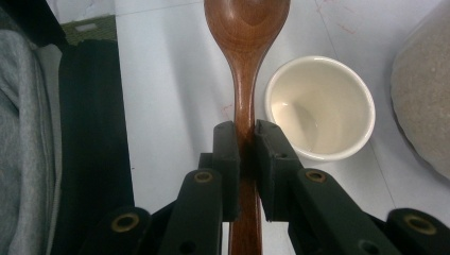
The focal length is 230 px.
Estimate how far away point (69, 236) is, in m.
0.24
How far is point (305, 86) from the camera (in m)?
0.16
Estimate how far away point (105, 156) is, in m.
0.26
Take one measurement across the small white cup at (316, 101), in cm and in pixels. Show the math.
Actual span ≈ 6.2 cm
Opposite edges: (285, 64), (358, 150)
Span in the image = √((358 - 285)² + (150 - 64)²) = 113 px
